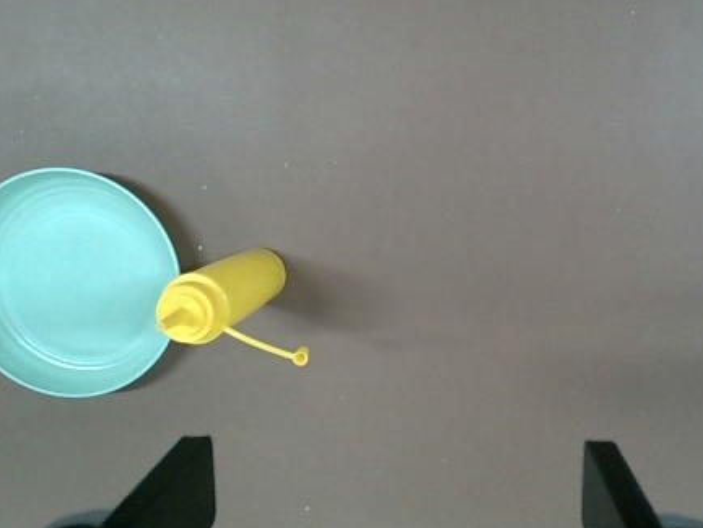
- Approach-axis distance from fingertips to the yellow squeeze bottle at (x=210, y=299), please. (in meters) Round it.
- The yellow squeeze bottle at (x=210, y=299): 0.24 meters.
- How far does the yellow squeeze bottle at (x=210, y=299) sit to either side of the jaws? (in meters) Round it.
- Just about 0.14 meters to the left.
